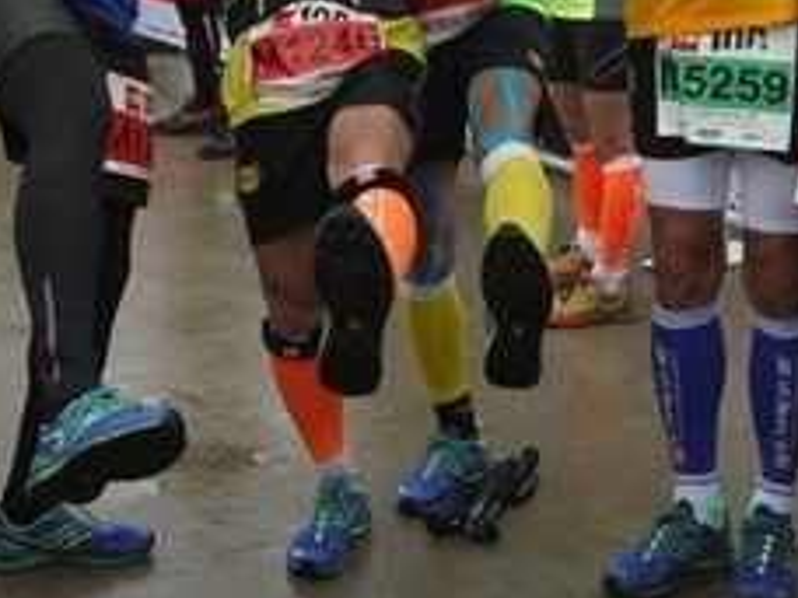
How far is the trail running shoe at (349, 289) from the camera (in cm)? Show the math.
Opposite edges: (348, 203), (361, 397)
Real size parallel to the image plane ≈ 26.1 cm
Size in pixels = √((361 − 348)² + (397 − 203)²) = 194 px
Focal length ≈ 1810 px
Depth = focal length × real size / size in pixels = 1810 × 26.1 / 194 = 243.5 cm
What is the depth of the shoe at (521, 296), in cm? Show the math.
Opposite edges: (516, 225), (516, 389)
Real size parallel to the image plane ≈ 23.9 cm
Size in pixels = 389 − 225 = 164 px
Depth = focal length × real size / size in pixels = 1810 × 23.9 / 164 = 263.8 cm
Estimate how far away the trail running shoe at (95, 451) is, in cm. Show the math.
Opposite edges: (24, 484), (186, 425)
Real size parallel to the image plane ≈ 28.5 cm
Size in pixels = √((186 − 24)² + (484 − 425)²) = 172 px
Depth = focal length × real size / size in pixels = 1810 × 28.5 / 172 = 299.9 cm
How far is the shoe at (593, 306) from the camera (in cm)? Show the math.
Opposite edges: (549, 317), (636, 306)
Real size parallel to the image plane ≈ 21.9 cm
Size in pixels = √((636 − 549)² + (317 − 306)²) = 88 px
Depth = focal length × real size / size in pixels = 1810 × 21.9 / 88 = 450.4 cm
